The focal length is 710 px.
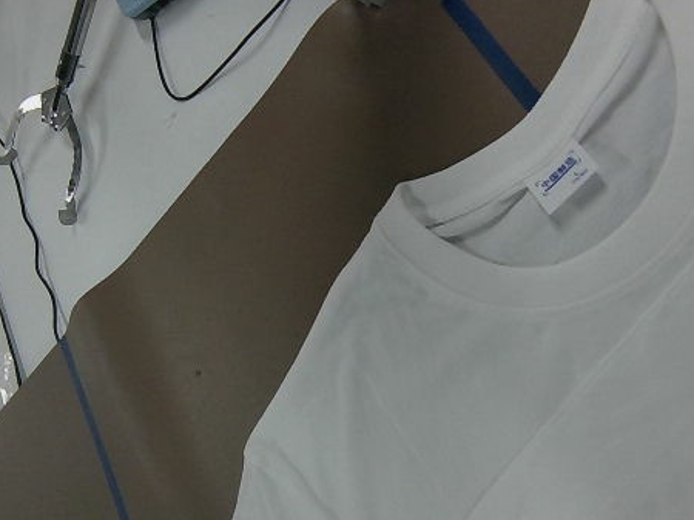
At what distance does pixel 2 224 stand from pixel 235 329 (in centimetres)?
54.2

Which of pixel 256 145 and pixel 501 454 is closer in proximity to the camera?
pixel 501 454

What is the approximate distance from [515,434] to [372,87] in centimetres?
20.8

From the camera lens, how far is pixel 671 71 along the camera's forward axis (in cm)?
31.5

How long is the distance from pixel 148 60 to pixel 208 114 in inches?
4.63

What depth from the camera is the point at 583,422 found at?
0.321 m

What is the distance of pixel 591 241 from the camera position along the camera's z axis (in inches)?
12.94

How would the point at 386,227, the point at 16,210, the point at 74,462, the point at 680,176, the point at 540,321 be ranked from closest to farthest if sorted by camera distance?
1. the point at 680,176
2. the point at 540,321
3. the point at 386,227
4. the point at 74,462
5. the point at 16,210

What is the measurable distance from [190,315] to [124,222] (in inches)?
10.55

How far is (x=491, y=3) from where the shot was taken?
0.372 m

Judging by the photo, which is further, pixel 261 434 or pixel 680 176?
pixel 261 434

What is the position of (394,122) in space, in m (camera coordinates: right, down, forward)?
(0.026, -0.077, 0.402)

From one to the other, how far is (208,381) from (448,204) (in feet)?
0.676

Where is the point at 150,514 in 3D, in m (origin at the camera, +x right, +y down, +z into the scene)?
(-0.137, 0.177, 0.494)

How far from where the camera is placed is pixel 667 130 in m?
0.314

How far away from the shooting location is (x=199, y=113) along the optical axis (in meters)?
0.664

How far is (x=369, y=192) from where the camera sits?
40.8 cm

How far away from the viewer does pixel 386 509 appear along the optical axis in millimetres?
380

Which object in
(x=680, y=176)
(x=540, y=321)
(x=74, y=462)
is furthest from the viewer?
(x=74, y=462)

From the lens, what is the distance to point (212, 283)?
47.9 cm

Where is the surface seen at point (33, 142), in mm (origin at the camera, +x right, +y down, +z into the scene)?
(-371, -139, 841)

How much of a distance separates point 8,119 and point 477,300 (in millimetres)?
742

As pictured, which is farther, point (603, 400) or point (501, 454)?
point (501, 454)
